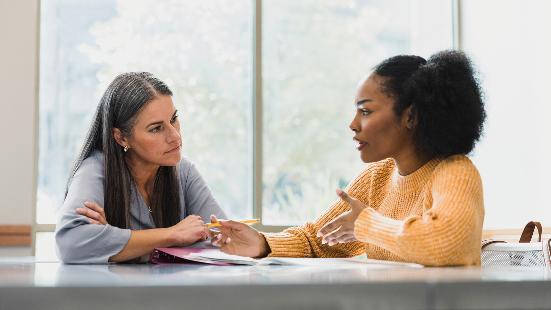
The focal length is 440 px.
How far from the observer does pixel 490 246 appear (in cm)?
158

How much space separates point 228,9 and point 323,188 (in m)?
1.54

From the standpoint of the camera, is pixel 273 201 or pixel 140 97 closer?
pixel 140 97

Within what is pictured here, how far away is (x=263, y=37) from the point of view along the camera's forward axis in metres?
3.35

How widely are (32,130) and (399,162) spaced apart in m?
2.47

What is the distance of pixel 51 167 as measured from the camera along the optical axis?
301 cm

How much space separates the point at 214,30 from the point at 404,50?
1549mm

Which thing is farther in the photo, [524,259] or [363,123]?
[524,259]

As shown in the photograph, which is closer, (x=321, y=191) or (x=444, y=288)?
(x=444, y=288)

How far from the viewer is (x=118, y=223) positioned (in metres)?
1.45

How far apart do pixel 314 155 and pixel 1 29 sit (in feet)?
7.45

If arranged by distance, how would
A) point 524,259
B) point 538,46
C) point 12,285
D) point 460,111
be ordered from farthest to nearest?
point 538,46, point 524,259, point 460,111, point 12,285

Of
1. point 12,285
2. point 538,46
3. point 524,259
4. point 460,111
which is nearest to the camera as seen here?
point 12,285

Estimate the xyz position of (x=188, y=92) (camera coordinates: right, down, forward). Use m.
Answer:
(-0.64, -0.46, 3.24)

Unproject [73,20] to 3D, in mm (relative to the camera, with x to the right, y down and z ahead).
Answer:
(-1411, -940, 3080)

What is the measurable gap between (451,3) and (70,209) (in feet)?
11.4

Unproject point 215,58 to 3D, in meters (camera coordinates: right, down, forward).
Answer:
(-0.44, -0.72, 3.28)

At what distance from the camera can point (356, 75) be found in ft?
11.4

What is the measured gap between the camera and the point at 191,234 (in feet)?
4.37

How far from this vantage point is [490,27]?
3.37 m

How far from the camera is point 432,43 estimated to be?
364 centimetres

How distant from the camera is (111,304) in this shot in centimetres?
53

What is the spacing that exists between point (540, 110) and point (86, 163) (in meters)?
2.81
